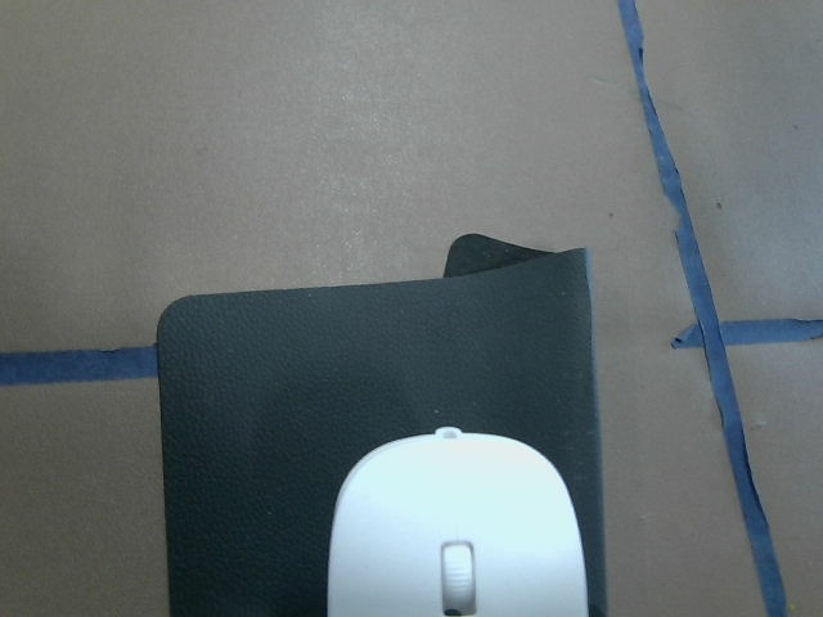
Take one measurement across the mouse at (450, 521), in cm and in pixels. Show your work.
True size ≈ 5.5 cm
Edge pixels: (333, 521), (576, 521)
Size in pixels = 576 - 333 = 243 px
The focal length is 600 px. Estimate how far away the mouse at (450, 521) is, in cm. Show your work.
Distance from the camera = focal length × true size / size in pixels = 600 × 5.5 / 243 = 13.6 cm
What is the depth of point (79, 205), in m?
0.20
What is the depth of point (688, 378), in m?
0.23
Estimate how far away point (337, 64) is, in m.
0.24
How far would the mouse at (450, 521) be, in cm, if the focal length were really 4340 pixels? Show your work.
Distance from the camera = focal length × true size / size in pixels = 4340 × 5.5 / 243 = 98.2 cm
